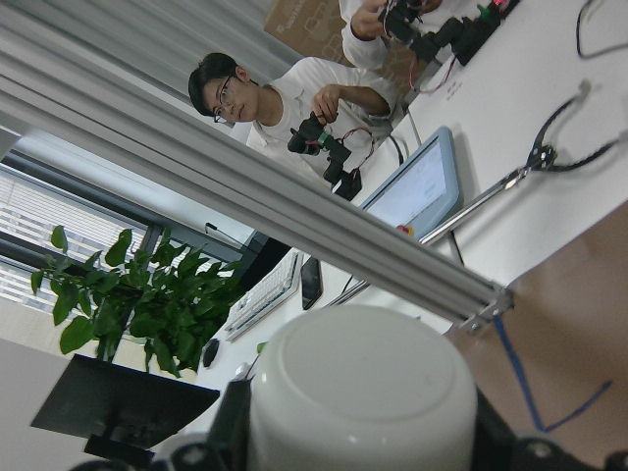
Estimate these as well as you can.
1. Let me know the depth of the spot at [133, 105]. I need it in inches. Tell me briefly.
From the lens, the spot at [133, 105] is about 14.4 inches away.
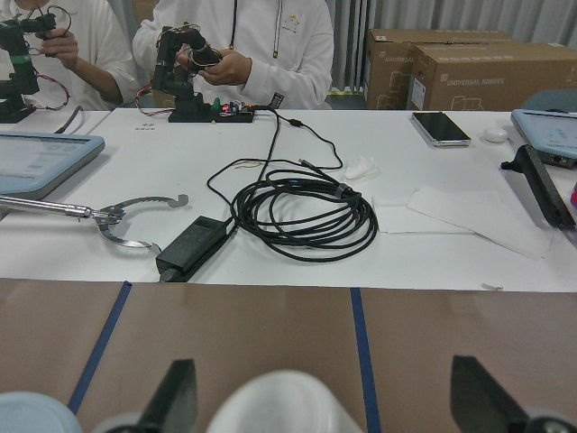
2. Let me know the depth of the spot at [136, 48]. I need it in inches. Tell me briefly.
From the lens, the spot at [136, 48] is about 52.0 inches away.
